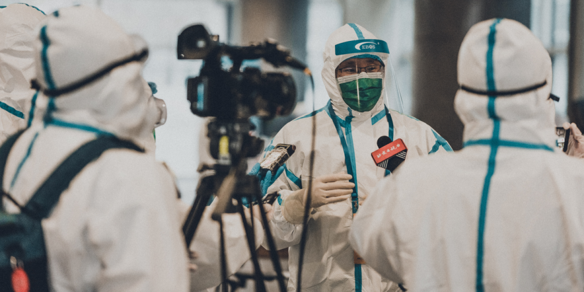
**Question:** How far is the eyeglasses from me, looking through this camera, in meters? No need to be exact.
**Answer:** 2.4 metres

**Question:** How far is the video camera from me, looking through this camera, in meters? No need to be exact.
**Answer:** 1.8 metres

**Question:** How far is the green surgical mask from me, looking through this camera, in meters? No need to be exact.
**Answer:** 2.3 metres

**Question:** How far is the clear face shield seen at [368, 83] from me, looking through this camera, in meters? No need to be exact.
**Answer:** 2.3 metres

